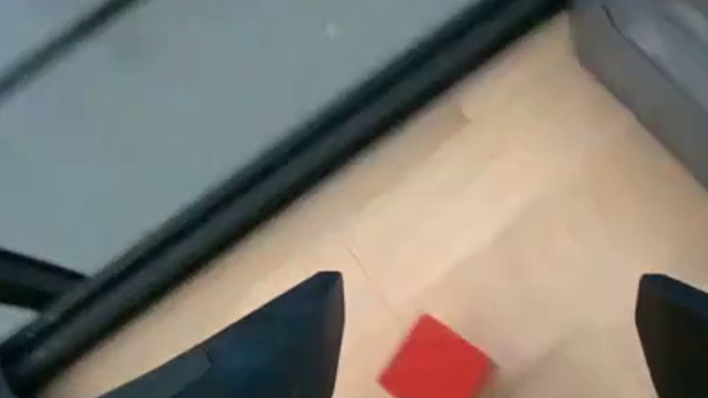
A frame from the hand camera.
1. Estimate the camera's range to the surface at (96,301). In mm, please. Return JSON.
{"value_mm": 263}
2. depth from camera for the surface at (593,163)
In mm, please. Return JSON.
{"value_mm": 229}
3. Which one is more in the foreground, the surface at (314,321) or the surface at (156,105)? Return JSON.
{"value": "surface at (314,321)"}
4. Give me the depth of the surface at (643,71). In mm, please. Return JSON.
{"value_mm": 186}
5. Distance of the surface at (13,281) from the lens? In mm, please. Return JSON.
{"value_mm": 279}
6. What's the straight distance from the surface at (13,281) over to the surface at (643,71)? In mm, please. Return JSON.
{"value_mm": 274}
